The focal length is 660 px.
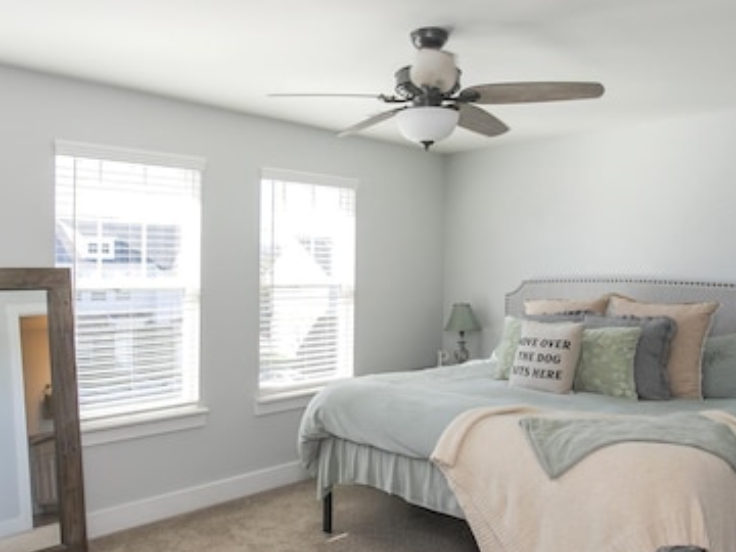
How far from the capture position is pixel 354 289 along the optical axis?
16.0 ft

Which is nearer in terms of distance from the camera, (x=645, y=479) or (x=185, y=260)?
(x=645, y=479)

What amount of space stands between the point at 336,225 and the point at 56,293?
2.11 m

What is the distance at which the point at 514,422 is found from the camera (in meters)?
2.82

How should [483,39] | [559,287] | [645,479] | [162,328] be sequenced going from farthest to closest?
[559,287] > [162,328] > [483,39] > [645,479]

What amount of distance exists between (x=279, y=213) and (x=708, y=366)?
265 centimetres

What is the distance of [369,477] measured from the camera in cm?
335

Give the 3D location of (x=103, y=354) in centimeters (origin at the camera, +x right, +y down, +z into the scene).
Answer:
(-148, 44, 354)

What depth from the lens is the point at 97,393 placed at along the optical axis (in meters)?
3.51

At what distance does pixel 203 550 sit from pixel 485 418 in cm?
163

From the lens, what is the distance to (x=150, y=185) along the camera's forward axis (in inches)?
145

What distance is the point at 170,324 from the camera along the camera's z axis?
3.84 meters

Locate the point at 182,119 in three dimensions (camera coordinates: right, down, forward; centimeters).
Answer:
(-110, -93, 380)

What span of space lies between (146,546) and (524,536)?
1.97 meters

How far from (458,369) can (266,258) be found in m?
1.42

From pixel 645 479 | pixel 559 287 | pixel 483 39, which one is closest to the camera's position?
pixel 645 479

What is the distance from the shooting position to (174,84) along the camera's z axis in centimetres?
347

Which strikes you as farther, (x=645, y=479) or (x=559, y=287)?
(x=559, y=287)

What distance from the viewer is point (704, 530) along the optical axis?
2213 mm

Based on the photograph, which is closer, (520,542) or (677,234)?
(520,542)

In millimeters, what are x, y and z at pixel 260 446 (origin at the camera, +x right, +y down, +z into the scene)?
(-714, 1115, 4285)

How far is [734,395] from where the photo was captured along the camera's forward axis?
3.63 metres

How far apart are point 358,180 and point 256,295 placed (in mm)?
1223
